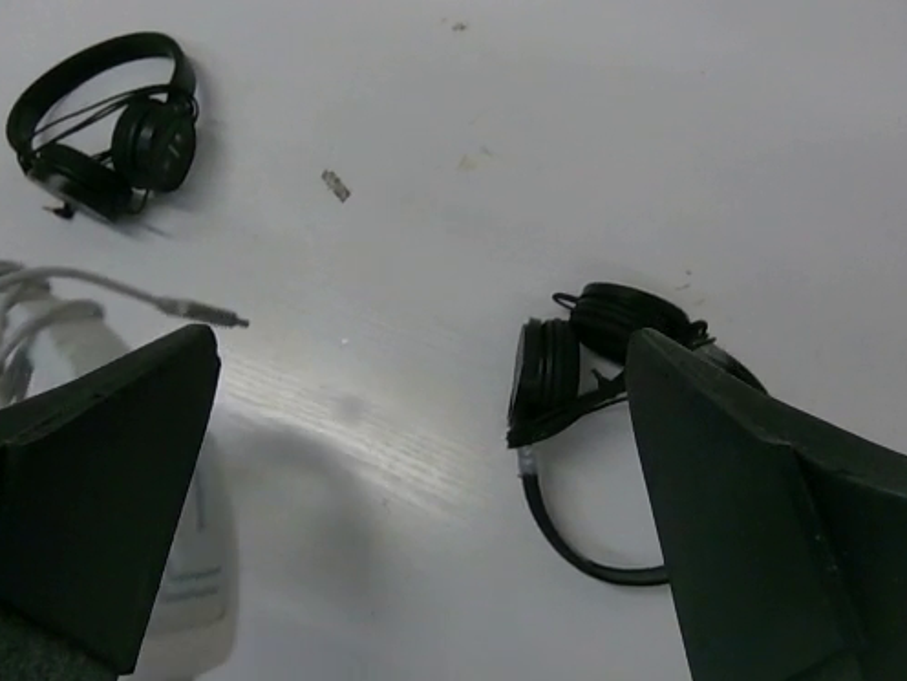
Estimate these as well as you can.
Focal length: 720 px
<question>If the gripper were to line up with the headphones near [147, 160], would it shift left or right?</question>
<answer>Left.</answer>
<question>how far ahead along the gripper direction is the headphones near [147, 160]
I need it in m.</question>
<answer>0.290 meters in the pointing direction.</answer>
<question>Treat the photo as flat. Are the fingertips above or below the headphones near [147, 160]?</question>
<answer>The fingertips appear below the headphones near [147, 160] in the photo.</answer>
